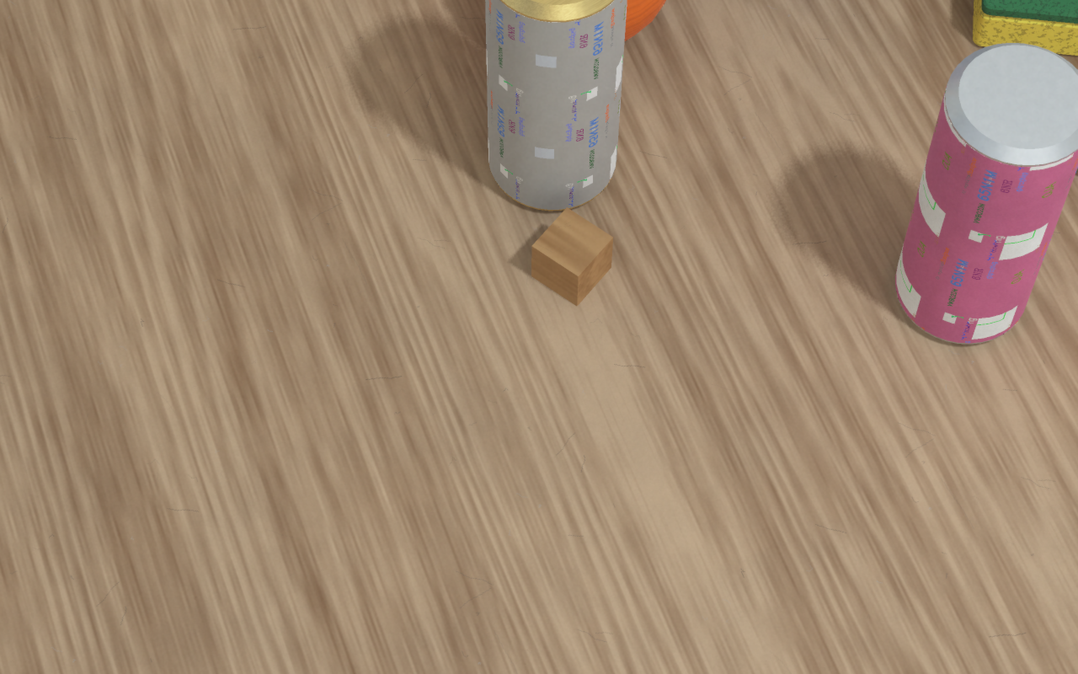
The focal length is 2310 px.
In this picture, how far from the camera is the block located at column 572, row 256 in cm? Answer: 90.9 cm
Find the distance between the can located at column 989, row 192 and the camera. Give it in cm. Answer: 82.1 cm
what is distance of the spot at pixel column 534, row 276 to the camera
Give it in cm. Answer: 93.0 cm
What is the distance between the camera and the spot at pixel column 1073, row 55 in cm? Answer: 98.6 cm
